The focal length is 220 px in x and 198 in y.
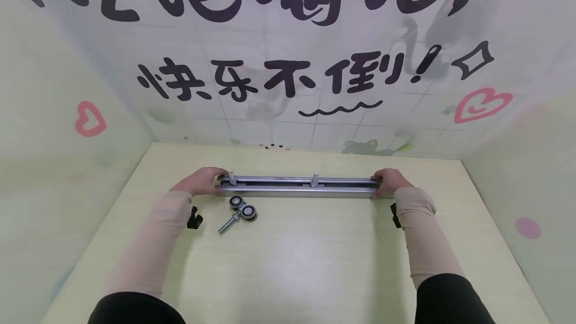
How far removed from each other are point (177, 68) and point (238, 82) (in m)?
0.125

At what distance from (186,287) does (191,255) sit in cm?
6.7

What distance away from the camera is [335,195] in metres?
0.588

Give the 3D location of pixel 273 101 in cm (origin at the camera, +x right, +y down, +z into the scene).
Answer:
(-5.3, -15.8, 51.8)

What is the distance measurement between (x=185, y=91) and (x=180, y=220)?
1.043 ft

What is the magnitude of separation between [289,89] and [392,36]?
22.3 cm

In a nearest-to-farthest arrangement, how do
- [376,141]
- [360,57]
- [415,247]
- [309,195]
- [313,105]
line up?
1. [415,247]
2. [360,57]
3. [313,105]
4. [309,195]
5. [376,141]

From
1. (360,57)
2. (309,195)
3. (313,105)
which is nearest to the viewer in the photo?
(360,57)

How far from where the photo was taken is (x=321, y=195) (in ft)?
1.916

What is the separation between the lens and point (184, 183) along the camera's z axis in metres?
0.453

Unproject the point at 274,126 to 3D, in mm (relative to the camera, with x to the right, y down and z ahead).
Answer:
(-60, -104, 599)

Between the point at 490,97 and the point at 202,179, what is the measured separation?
688mm

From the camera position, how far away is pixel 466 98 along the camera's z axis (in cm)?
50.5

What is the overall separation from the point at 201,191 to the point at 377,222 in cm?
44.6

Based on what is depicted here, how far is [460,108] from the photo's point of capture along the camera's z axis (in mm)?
529

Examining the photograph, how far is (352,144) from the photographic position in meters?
0.658

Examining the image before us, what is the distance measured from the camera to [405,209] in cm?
41.1

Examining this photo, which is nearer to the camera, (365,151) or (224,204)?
(224,204)

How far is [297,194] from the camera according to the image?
22.80 inches

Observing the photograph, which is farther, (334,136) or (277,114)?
(334,136)

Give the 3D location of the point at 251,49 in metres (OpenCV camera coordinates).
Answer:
(-0.085, -0.235, 0.414)

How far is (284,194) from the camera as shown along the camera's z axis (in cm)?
57.6

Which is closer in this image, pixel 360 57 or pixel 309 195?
pixel 360 57
